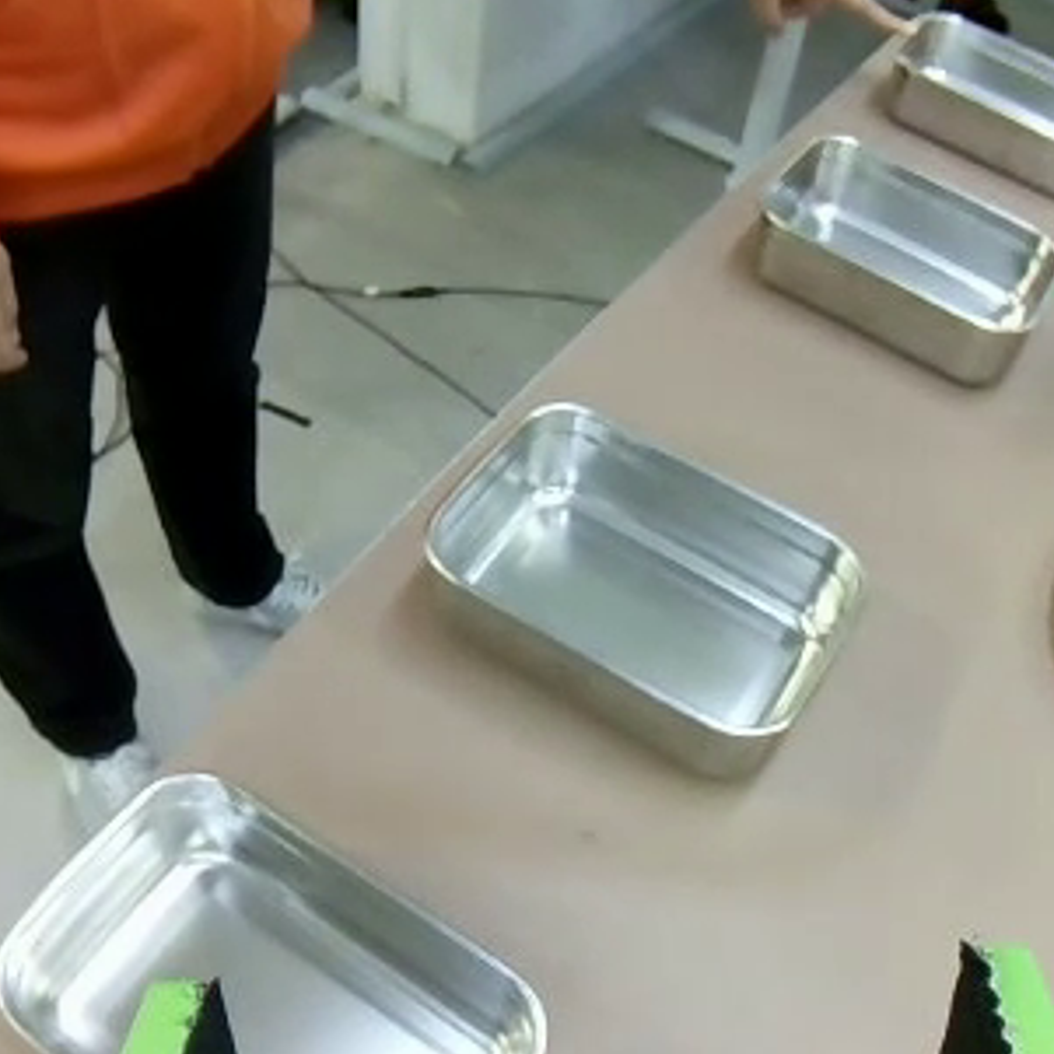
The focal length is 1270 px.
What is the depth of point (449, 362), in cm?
195.4
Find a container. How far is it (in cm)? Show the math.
Position in the image: (656, 590)
Endpoints: (470, 477), (816, 685)
Span in pixels = sqrt((816 - 470)**2 + (685 - 477)**2) = 404 px
Physical span ~ 18.6 cm
Distance = focal length * physical span / span in pixels = 1270 * 18.6 / 404 = 58.5 cm
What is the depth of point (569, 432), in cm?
60.7
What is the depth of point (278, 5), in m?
0.788
